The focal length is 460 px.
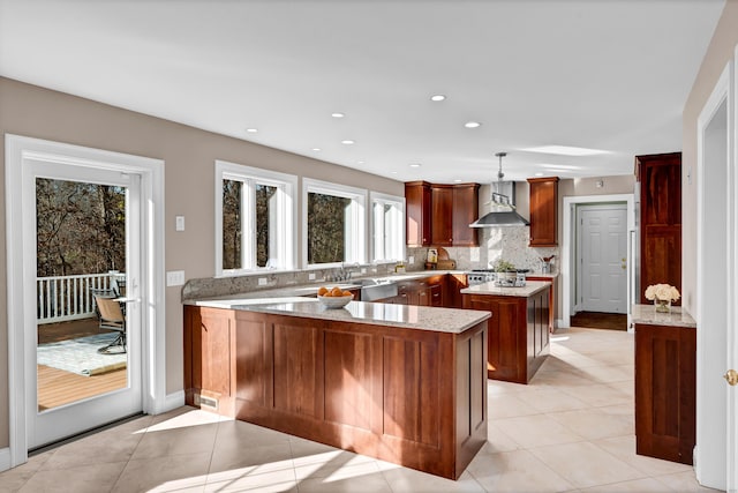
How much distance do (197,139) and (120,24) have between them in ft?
6.54

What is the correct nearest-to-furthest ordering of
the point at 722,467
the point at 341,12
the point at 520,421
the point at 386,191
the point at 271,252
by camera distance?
the point at 341,12, the point at 722,467, the point at 520,421, the point at 271,252, the point at 386,191

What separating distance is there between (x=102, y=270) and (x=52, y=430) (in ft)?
3.79

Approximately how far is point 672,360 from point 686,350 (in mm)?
103

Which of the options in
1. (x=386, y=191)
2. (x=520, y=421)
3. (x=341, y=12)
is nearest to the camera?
(x=341, y=12)

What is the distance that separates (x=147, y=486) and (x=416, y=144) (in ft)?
12.2

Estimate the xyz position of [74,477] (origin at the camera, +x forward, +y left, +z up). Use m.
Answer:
(2.74, 1.77, -1.39)

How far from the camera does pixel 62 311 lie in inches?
128

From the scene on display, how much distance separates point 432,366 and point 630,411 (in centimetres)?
217

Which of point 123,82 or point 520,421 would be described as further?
point 520,421

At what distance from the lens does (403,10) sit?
2.00m

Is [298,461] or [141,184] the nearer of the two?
[298,461]

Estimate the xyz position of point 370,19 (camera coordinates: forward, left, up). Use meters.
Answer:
(2.08, -0.01, 1.04)

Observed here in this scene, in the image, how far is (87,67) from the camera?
2.67m

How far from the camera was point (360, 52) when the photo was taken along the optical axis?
2.45m

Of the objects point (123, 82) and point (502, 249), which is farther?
point (502, 249)

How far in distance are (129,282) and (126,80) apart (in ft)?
5.34

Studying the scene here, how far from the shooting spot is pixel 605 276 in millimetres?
8828

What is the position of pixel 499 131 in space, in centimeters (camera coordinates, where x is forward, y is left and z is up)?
(420, -121, 106)

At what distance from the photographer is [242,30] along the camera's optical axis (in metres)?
2.19

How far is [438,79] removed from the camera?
287cm

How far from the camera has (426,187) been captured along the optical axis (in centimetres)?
768

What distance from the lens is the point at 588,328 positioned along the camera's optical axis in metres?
7.32
